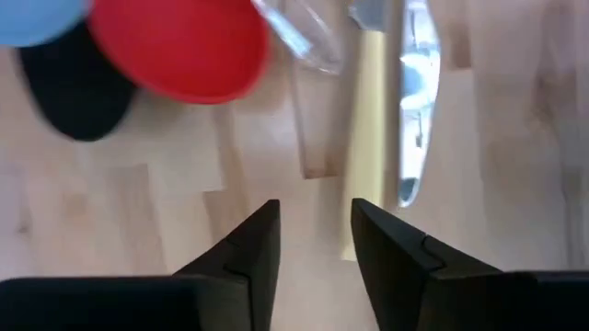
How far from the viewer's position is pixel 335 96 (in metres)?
0.149

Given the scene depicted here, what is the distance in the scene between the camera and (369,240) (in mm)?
88

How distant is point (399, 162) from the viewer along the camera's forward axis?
14.7cm

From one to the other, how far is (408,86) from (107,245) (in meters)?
0.189

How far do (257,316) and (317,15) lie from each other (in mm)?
134

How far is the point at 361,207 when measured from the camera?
0.097m

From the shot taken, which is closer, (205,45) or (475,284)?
(475,284)

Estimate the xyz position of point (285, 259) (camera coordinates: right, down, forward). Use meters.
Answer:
(-0.004, 0.052, 0.162)

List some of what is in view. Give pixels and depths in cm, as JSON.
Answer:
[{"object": "yellow handle", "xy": [370, 138], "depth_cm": 14.9}, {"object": "metal knife", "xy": [415, 92], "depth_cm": 14.2}]

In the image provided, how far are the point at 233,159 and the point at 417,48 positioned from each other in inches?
4.17

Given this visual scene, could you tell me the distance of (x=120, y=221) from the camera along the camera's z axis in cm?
17.3

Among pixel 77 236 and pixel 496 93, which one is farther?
pixel 77 236

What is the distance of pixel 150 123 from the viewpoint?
0.537ft

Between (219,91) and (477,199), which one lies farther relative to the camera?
(477,199)

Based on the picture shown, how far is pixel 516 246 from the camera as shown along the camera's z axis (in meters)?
0.145

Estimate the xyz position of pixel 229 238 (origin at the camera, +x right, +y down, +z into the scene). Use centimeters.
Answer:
(-1.5, 1.9, 7.4)

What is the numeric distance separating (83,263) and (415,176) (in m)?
0.198

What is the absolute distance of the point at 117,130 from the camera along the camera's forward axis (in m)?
0.167
